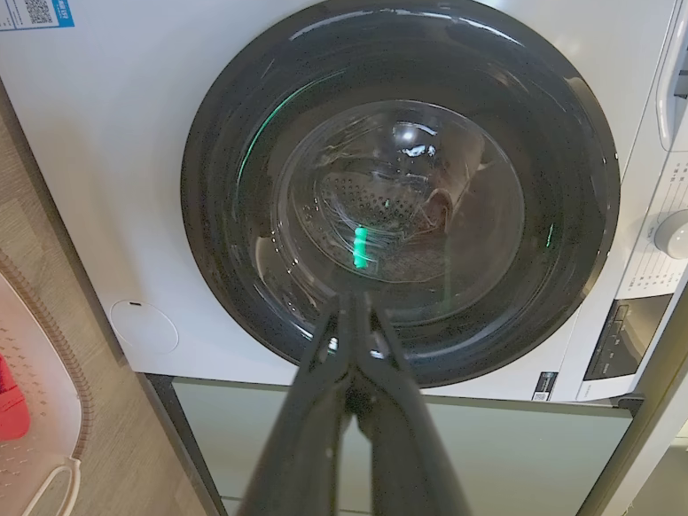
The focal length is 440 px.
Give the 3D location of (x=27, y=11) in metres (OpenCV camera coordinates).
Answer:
(-0.330, -0.258, 0.450)

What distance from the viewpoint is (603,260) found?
1.502 feet

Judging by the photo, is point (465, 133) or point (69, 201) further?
point (69, 201)

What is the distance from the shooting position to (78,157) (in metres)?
0.539

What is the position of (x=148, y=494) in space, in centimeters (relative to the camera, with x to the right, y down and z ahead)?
(-39.3, 47.7, 88.9)

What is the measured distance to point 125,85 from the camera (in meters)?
0.475

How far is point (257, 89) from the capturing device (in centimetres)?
42.8

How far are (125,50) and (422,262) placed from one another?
411 millimetres

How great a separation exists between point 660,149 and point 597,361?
0.309m

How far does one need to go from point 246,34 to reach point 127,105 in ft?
0.548

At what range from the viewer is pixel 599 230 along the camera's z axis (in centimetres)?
43.7

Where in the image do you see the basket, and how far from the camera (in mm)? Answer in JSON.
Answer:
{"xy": [25, 333], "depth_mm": 432}

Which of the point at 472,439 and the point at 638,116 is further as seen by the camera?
the point at 472,439

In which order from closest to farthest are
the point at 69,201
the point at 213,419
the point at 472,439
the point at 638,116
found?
the point at 638,116 < the point at 69,201 < the point at 472,439 < the point at 213,419

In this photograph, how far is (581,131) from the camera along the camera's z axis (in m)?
0.386

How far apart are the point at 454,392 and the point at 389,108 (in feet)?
1.463

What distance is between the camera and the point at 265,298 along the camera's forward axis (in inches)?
22.34

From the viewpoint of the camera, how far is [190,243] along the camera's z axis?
531 millimetres
